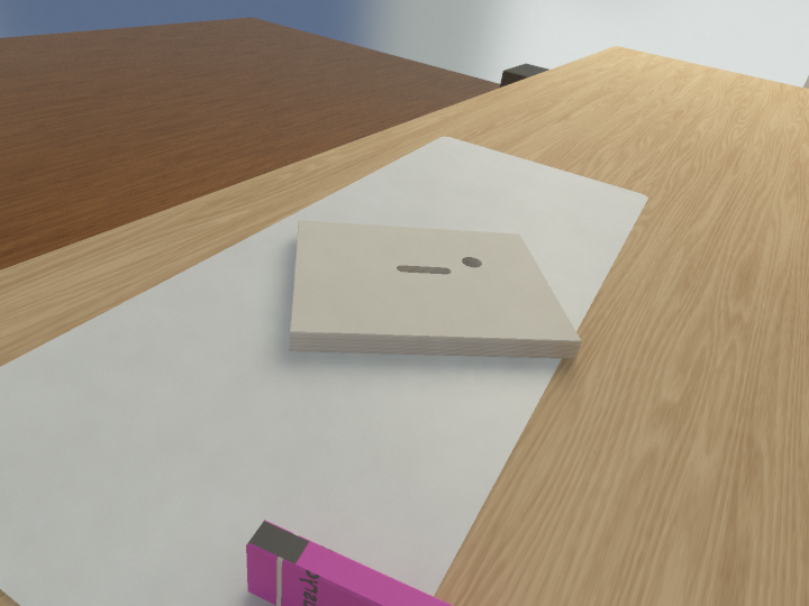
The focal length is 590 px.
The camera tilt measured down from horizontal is 34°.
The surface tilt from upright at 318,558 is 90°.
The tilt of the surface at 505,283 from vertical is 90°.
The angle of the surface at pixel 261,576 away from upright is 0°.
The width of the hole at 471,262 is 0.5 inches.
